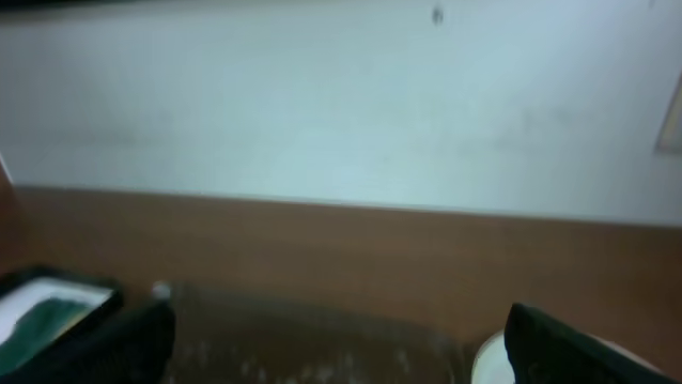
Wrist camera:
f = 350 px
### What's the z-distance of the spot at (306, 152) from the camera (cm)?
That's 68.2 centimeters.

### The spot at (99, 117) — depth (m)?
About 0.758 meters from the camera.

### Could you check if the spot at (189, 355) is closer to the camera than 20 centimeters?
No

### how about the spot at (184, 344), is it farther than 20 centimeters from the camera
Yes

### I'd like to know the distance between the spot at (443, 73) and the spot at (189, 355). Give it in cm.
~53.7 centimeters

